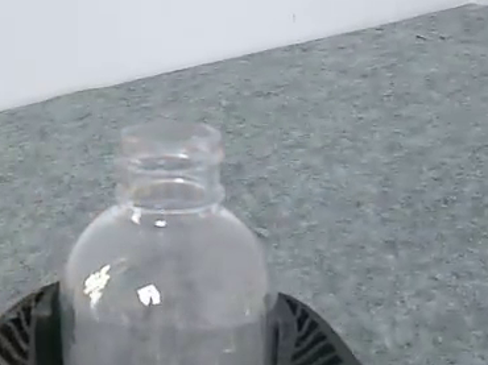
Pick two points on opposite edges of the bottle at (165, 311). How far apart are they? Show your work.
Actual span ≈ 4.2 cm
Endpoints: (62, 311), (272, 311)
Span in the image = 272 − 62 = 210 px
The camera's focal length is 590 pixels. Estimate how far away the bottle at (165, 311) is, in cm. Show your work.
Distance = focal length × actual span ÷ span in the image = 590 × 4.2 ÷ 210 = 11.8 cm
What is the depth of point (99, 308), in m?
0.114
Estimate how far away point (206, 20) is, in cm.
50.0
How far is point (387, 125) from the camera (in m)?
0.436
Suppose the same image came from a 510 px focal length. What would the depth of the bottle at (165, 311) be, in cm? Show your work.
Distance = focal length × actual span ÷ span in the image = 510 × 4.2 ÷ 210 = 10.2 cm
